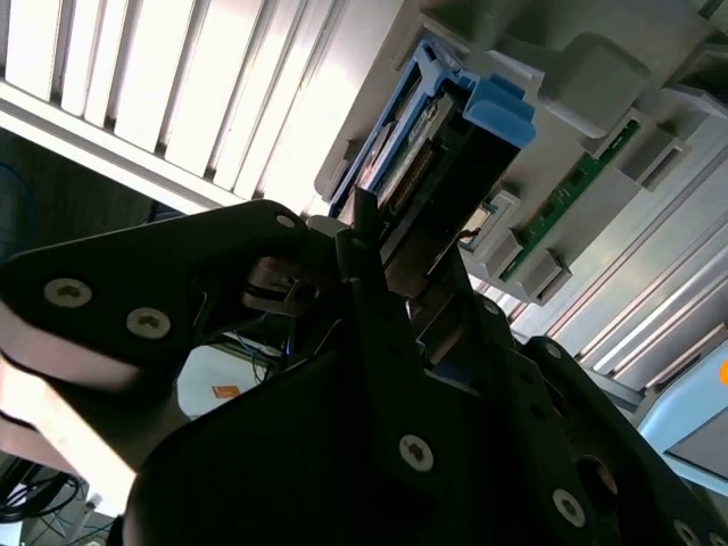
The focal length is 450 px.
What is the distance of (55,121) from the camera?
0.333 metres

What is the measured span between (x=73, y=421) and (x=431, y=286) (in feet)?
0.333

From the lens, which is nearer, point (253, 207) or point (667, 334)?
point (253, 207)

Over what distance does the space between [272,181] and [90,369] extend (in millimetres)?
294

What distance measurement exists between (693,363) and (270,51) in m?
0.418

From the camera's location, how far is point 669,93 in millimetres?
282

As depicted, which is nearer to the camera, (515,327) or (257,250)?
(257,250)

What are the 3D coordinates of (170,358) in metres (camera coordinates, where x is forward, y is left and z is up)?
(0.067, 0.029, -0.013)

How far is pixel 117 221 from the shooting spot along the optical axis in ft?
4.285

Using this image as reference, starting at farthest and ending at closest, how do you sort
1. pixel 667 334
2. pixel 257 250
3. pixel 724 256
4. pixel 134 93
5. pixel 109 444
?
1. pixel 667 334
2. pixel 724 256
3. pixel 134 93
4. pixel 257 250
5. pixel 109 444

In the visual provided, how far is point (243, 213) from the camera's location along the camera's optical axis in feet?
0.349

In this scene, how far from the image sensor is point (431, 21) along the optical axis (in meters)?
0.268

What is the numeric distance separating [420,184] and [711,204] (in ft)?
1.013

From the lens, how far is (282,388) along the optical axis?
7.4 centimetres

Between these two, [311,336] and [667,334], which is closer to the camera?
[311,336]

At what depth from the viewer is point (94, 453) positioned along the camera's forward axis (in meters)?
0.065

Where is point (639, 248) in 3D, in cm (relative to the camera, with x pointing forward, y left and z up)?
(34.8, -21.6, 1.7)

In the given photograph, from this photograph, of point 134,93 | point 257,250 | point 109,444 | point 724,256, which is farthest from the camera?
point 724,256

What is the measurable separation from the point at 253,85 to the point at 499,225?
0.202 meters

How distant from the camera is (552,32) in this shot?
0.894 feet

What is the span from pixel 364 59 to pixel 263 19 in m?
0.069

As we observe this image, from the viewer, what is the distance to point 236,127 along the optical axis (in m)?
0.326

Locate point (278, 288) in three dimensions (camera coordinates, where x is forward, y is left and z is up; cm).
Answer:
(10.9, 2.0, -0.4)
